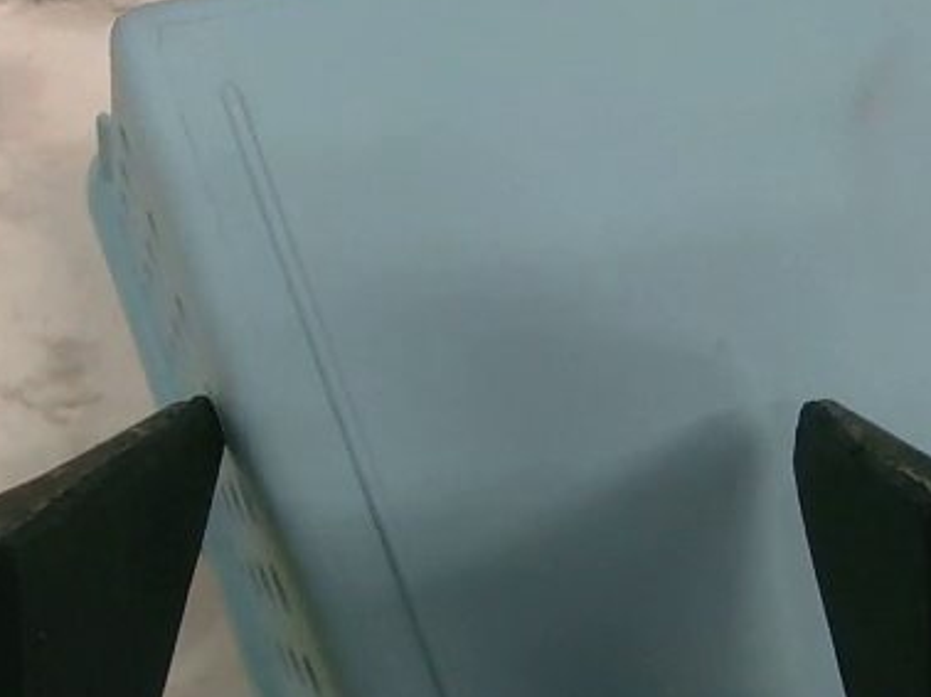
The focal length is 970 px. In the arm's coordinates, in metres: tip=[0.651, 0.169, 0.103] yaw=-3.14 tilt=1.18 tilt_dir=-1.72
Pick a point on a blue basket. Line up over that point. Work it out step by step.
Blue basket: pixel (508, 232)
Where the gripper would land: (509, 426)
Offset right in the image: about -0.002 m
Offset up in the image: about 0.029 m
Image right, in the arm's axes = (cos(yaw), sin(yaw)) = (cos(-3.14), sin(-3.14)) = (-1.000, -0.002)
Image up, in the arm's axes = (-sin(yaw), cos(yaw)) = (0.002, -1.000)
Move = offset right * image right + offset up * image up = -0.002 * (-1.000, -0.002) + 0.029 * (0.002, -1.000) = (0.002, -0.029) m
New position = tip + move = (0.651, 0.169) + (0.002, -0.029) = (0.653, 0.140) m
Distance to move = sqrt(0.002^2 + (-0.029)^2) = 0.029 m
Lined up before moving (within 0.02 m)? 0.029 >= 0.02, so no
